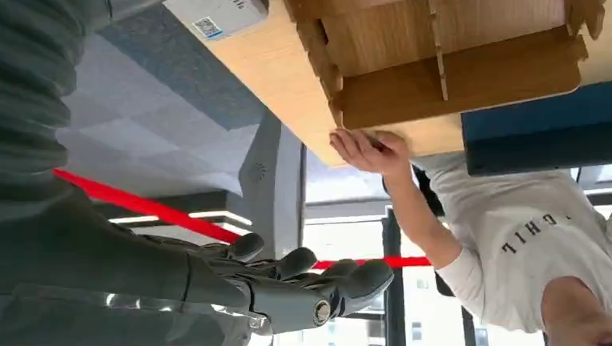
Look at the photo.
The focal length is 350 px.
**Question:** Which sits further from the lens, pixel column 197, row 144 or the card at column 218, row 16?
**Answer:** pixel column 197, row 144

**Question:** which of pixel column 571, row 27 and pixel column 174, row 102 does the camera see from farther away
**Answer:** pixel column 174, row 102

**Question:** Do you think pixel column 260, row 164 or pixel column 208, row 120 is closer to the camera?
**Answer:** pixel column 260, row 164

